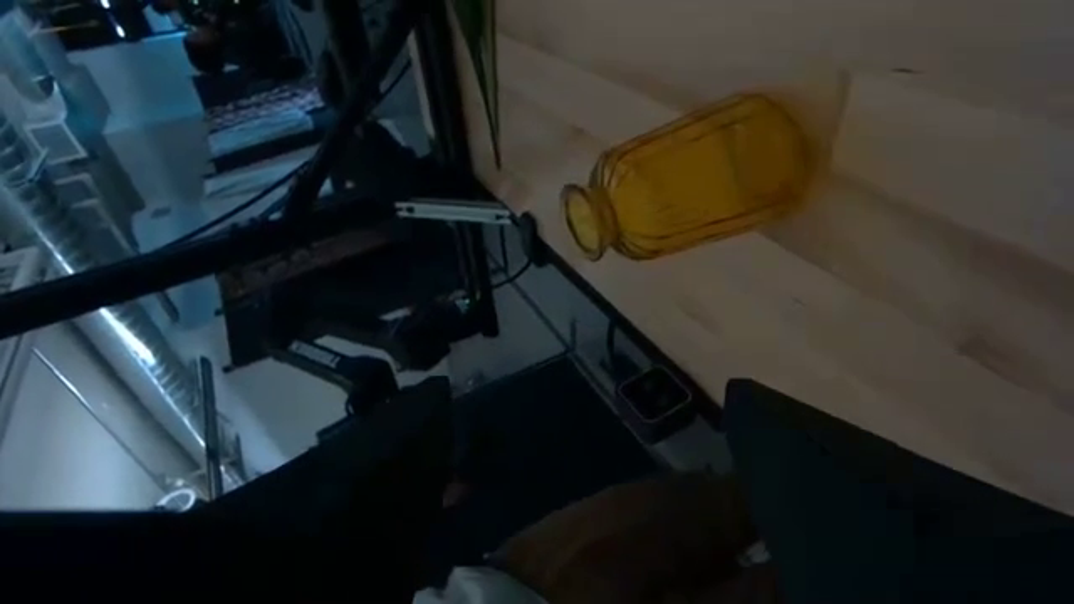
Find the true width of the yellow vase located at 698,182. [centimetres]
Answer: around 5.4 cm
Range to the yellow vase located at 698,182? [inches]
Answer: around 9.5 in
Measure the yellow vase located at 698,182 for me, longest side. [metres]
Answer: around 0.117 m
